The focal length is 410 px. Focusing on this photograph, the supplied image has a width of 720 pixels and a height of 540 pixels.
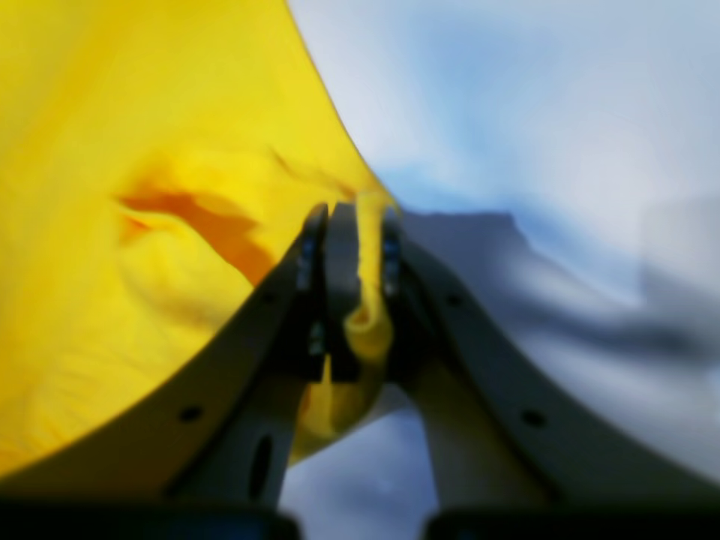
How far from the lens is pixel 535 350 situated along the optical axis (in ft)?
0.47

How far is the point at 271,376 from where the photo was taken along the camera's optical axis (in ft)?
0.23

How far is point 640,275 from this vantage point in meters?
0.13

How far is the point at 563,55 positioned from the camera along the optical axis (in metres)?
0.12

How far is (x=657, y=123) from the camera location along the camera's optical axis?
119mm

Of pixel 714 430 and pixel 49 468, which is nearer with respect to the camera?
pixel 49 468

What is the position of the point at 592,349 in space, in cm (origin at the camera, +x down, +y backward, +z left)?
(2.7, -13.7, -7.8)

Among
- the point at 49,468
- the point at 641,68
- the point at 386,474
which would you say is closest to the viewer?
the point at 49,468

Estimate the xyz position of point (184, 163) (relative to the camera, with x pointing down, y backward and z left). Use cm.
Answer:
(-3.8, -14.7, 6.3)

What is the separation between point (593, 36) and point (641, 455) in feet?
0.39

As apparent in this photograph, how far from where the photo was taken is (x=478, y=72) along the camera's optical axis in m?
0.13

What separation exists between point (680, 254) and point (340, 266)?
0.10 meters

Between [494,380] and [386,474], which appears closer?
[494,380]

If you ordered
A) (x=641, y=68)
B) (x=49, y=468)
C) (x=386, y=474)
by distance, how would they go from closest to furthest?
1. (x=49, y=468)
2. (x=641, y=68)
3. (x=386, y=474)

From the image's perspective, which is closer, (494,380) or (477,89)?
(494,380)

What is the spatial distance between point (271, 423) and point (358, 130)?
106 mm

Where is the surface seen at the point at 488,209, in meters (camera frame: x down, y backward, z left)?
(-0.021, -0.141, -0.044)

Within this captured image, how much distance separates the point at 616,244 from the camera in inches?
5.05

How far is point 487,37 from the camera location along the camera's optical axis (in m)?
0.13

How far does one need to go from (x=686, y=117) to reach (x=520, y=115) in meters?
0.04

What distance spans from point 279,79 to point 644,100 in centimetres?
11.5

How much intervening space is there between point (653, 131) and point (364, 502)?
178 mm

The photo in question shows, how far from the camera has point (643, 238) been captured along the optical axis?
0.12 metres
